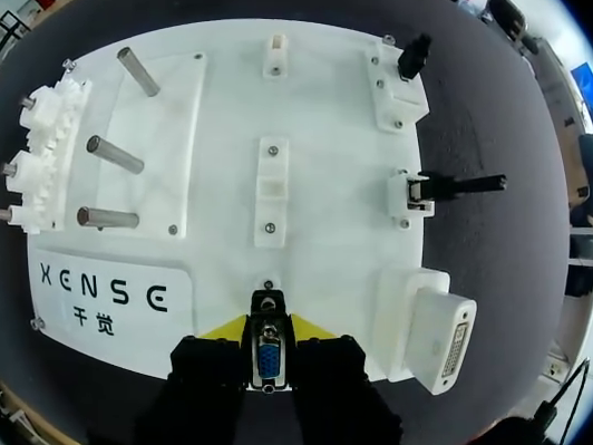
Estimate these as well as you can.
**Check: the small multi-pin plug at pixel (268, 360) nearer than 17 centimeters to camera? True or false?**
True

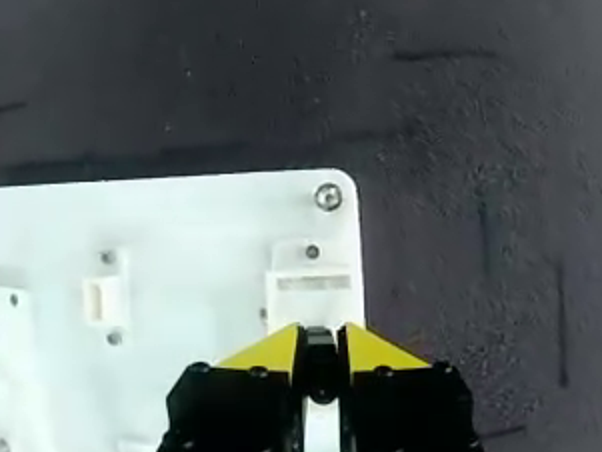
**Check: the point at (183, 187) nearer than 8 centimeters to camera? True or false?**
False

